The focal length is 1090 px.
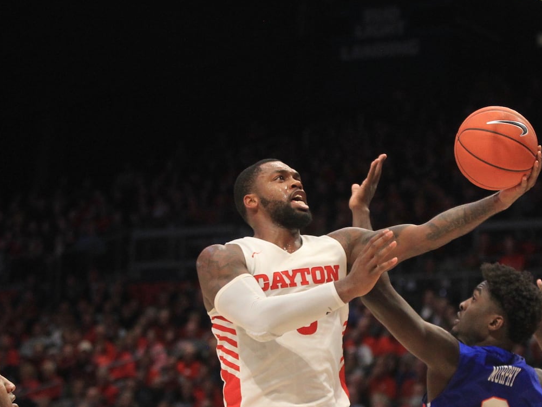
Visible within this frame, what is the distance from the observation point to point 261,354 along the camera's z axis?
3.98 meters

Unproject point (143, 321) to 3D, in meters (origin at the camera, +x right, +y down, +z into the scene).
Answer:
(-1.67, 1.54, 14.22)

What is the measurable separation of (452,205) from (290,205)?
1128cm

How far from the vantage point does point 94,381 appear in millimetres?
13047

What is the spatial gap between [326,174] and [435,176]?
2.12 meters

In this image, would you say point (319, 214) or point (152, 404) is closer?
point (152, 404)

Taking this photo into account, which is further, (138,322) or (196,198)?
(196,198)

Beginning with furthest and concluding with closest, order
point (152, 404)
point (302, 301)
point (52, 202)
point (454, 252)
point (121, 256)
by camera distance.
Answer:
point (52, 202)
point (121, 256)
point (454, 252)
point (152, 404)
point (302, 301)

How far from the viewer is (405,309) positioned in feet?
13.3

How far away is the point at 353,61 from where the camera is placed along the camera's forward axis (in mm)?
23324

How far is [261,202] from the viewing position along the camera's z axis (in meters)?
4.26

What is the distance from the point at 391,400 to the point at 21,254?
974cm

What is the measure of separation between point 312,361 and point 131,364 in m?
9.53

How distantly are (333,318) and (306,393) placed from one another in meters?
0.32

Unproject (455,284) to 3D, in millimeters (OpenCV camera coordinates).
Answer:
(2226, 973, 13009)

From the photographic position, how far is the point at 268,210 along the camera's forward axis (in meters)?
4.24

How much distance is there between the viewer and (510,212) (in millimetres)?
14848

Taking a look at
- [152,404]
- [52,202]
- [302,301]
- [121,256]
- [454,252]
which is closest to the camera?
[302,301]

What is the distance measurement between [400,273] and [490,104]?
7272 mm

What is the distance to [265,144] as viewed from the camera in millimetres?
21903

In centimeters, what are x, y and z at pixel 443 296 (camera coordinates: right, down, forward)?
(204, 110, 1277)

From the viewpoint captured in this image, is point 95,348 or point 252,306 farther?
point 95,348

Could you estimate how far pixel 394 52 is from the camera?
74.3 ft
